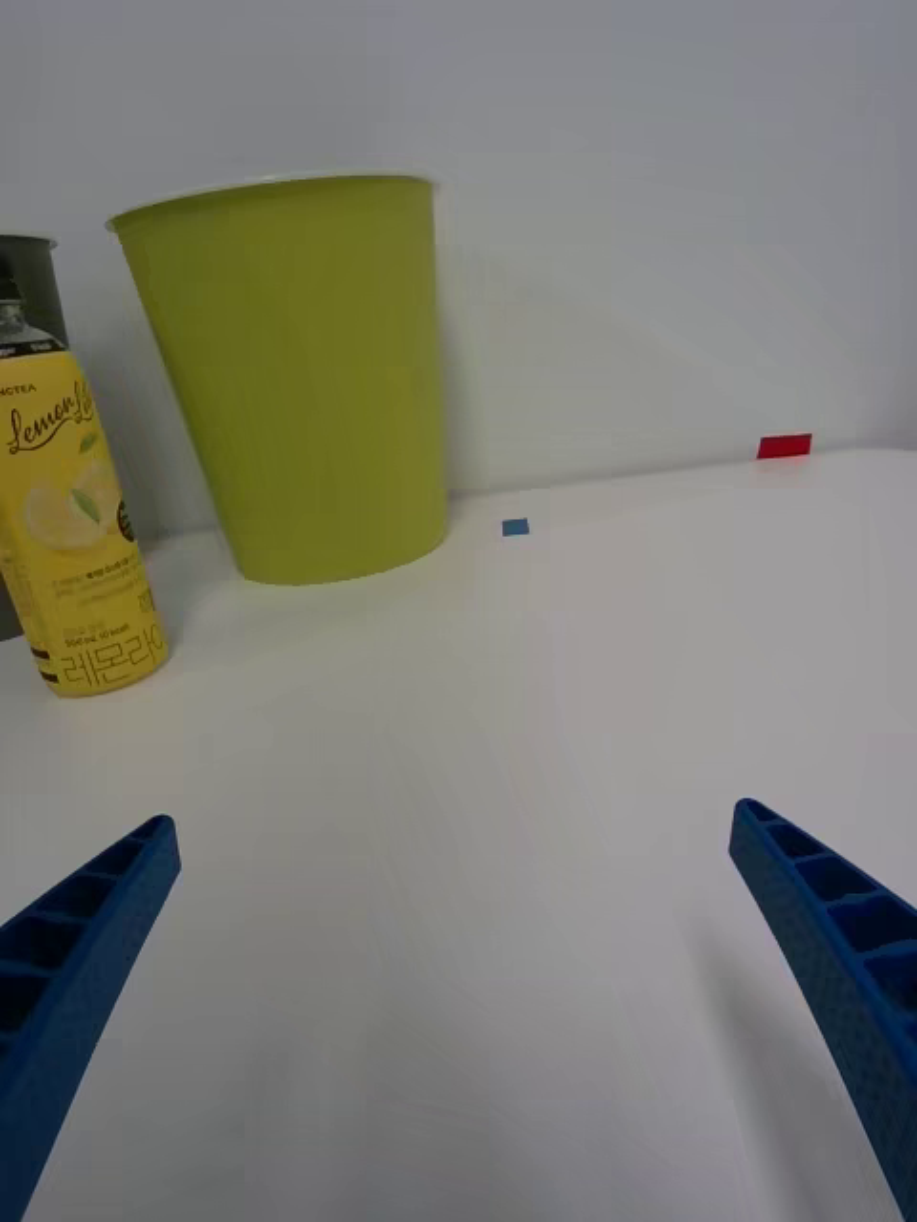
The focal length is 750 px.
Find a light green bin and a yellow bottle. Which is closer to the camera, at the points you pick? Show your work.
Light green bin: pixel (304, 358), depth ≈ 42.5 cm
Yellow bottle: pixel (71, 562), depth ≈ 35.0 cm
Comparison: 35.0 < 42.5
Closer to the camera: yellow bottle
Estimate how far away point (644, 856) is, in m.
0.23
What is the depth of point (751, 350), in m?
0.61
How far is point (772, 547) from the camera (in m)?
0.45
